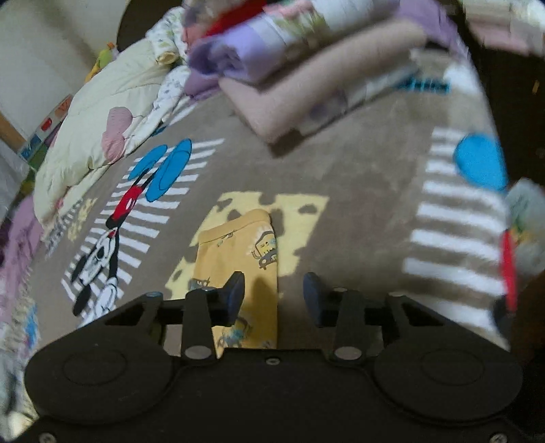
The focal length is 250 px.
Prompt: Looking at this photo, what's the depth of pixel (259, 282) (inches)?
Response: I'd say 7.6 in.

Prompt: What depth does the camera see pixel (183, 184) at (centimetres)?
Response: Maybe 34.9 cm.

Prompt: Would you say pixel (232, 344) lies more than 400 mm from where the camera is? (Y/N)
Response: N

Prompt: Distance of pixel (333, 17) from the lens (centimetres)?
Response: I'd say 17.7 cm.

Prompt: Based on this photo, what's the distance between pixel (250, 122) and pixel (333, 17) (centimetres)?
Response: The distance is about 13.6 cm.

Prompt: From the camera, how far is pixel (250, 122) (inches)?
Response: Roughly 9.2 in.

